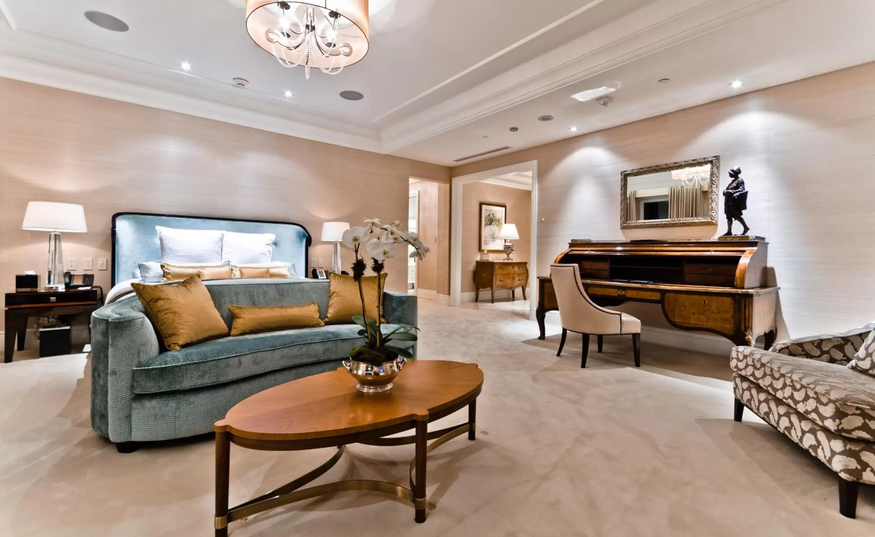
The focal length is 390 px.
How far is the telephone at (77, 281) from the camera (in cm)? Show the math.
Opposite edges: (63, 279), (94, 280)
Physical size parallel to the image plane ~ 29.2 cm
Apparent size = sqrt((94 - 63)**2 + (280 - 279)**2) = 31 px
Depth = focal length * physical size / apparent size = 390 * 29.2 / 31 = 367.4 cm
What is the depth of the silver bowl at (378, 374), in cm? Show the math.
Opposite edges: (342, 363), (406, 360)
Physical size parallel to the image plane ~ 25.1 cm
Apparent size = sqrt((406 - 342)**2 + (363 - 360)**2) = 64 px
Depth = focal length * physical size / apparent size = 390 * 25.1 / 64 = 153.0 cm
